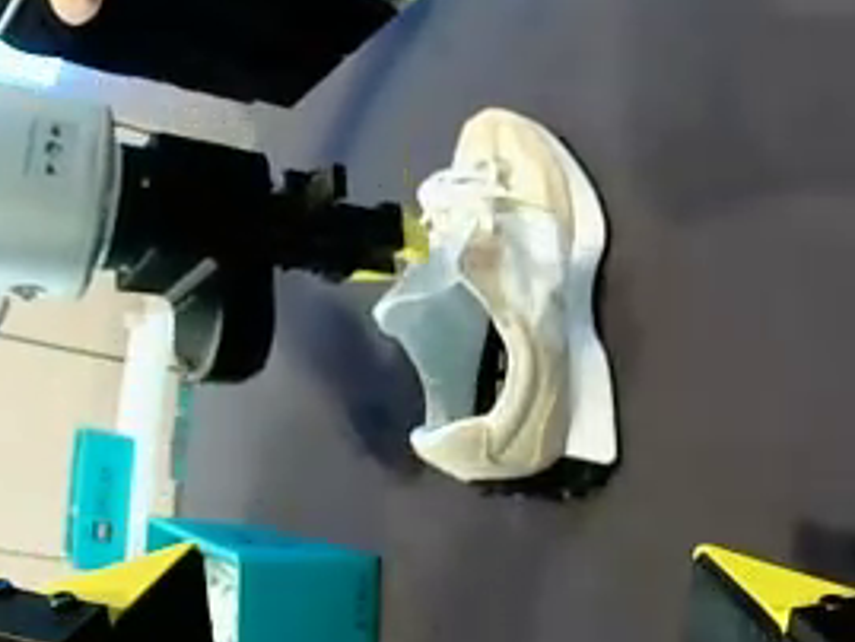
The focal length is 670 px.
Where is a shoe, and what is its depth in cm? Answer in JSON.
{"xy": [513, 211], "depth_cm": 43.6}
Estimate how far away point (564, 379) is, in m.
0.402
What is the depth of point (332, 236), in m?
0.348
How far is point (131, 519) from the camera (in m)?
1.659
